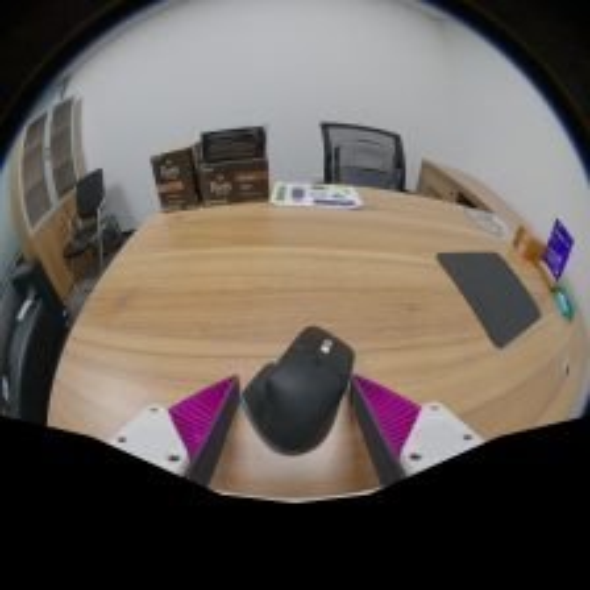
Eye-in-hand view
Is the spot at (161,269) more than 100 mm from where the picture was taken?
Yep
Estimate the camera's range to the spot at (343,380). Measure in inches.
7.0
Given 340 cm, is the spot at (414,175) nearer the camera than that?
Yep
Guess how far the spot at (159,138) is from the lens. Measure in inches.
47.3
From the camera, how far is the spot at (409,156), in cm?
135.9
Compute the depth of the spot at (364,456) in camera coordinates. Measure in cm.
15.3
